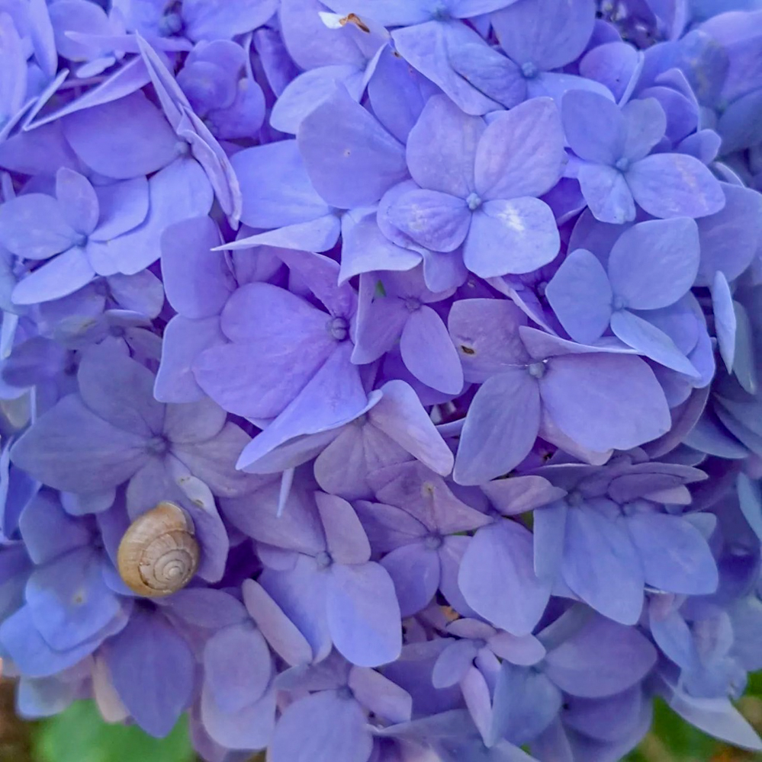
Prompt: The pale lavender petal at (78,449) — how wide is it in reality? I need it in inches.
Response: 0.7 in

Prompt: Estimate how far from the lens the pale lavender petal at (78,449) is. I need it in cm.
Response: 17.1 cm

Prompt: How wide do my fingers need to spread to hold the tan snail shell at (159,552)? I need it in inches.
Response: 0.4 in

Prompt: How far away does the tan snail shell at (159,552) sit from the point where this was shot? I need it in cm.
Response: 17.0 cm

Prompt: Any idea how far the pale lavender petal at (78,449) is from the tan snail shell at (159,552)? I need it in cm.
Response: 1.8 cm

